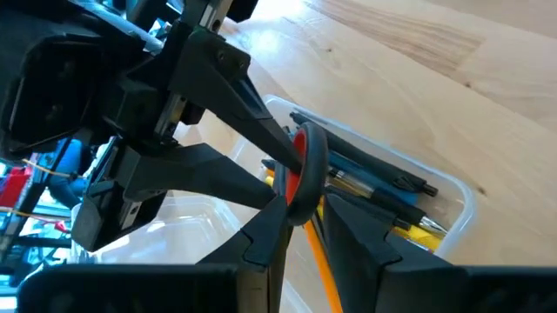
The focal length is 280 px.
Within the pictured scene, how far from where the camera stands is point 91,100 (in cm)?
13.0

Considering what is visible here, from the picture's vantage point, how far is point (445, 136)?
0.201 m

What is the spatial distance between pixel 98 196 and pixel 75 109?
0.056 m

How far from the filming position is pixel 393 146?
225mm

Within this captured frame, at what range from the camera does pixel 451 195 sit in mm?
186

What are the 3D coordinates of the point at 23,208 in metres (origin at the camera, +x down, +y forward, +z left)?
(0.356, 2.042, 1.884)

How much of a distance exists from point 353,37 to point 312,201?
23.4cm

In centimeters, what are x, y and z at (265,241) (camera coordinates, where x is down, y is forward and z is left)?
(2.0, 6.8, 0.4)

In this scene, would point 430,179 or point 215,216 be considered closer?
point 430,179

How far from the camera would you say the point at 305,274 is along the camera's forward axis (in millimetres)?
241

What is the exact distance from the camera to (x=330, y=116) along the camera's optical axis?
27.9cm

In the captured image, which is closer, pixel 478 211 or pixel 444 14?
pixel 478 211

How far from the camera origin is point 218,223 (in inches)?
13.64

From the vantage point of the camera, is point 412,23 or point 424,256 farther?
point 412,23

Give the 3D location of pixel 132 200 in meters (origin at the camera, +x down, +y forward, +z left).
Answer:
(0.022, 0.154, 0.081)

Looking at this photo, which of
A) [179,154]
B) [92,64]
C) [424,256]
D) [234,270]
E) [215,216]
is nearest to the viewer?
[234,270]

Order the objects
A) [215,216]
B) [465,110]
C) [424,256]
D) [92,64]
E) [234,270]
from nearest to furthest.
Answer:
[234,270] → [424,256] → [92,64] → [465,110] → [215,216]

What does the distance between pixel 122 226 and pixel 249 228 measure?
0.420ft

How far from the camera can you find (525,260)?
0.500ft

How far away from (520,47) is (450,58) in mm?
42

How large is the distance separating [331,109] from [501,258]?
0.586ft

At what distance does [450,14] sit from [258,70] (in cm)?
23.8

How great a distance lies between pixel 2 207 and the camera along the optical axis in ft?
6.896
